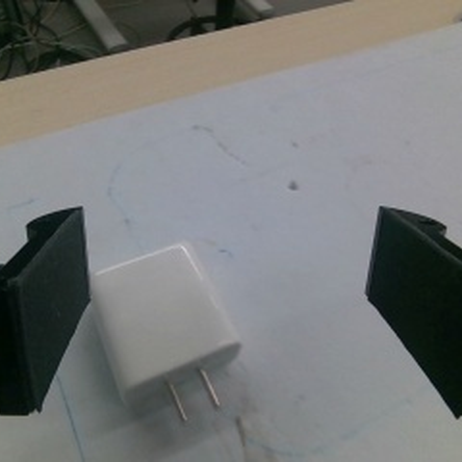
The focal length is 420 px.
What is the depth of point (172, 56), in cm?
28.4
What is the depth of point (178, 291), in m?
0.16
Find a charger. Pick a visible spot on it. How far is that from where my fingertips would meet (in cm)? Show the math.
Where the fingertips would meet: at (228, 258), depth: about 11.4 cm
Charger: at (168, 335), depth: about 14.8 cm
Ahead = object depth - fingertip depth = 14.8 - 11.4 = 3.4 cm
Right of the fingertips: about -1.8 cm
Down from the fingertips: about 3.0 cm
Straight-line distance = sqrt(ahead^2 + right^2 + down^2) = sqrt(3.4^2 + (-1.8)^2 + 3.0^2) = 4.9 cm
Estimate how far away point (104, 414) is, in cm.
15.5
